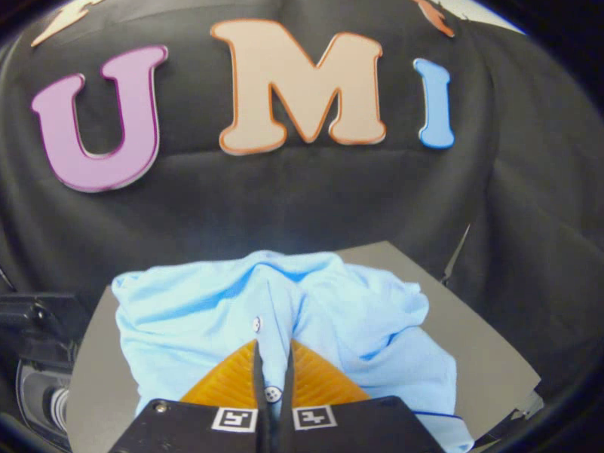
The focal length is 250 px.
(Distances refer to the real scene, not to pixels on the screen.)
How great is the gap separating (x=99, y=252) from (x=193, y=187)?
24.8 cm

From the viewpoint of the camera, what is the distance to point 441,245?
0.73 m

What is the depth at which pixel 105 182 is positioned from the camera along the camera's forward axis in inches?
12.52

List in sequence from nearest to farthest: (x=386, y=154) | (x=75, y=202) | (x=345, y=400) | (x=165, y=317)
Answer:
(x=345, y=400) < (x=165, y=317) < (x=75, y=202) < (x=386, y=154)

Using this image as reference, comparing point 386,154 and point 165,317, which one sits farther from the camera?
point 386,154

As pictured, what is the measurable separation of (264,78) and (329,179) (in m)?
0.25

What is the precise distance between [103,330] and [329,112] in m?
0.50

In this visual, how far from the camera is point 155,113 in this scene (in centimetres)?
30.3

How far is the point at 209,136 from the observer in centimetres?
35.6

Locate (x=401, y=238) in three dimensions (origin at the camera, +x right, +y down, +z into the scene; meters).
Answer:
(0.271, 0.033, 0.633)

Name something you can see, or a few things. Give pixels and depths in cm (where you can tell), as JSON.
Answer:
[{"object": "light blue buttoned shirt", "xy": [362, 317]}, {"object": "black cloth wall", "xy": [242, 204], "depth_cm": 43.2}, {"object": "grey tabletop", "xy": [487, 354]}, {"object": "dark machine", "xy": [43, 393]}]

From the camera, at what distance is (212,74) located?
1.002 feet

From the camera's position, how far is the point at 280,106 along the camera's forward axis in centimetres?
37.3

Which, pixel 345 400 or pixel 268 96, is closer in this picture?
pixel 345 400

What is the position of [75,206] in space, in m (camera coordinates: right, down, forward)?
(-0.408, -0.055, 0.306)

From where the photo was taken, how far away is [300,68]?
1.137ft

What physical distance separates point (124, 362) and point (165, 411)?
0.15m

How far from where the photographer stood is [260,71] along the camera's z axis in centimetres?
32.6
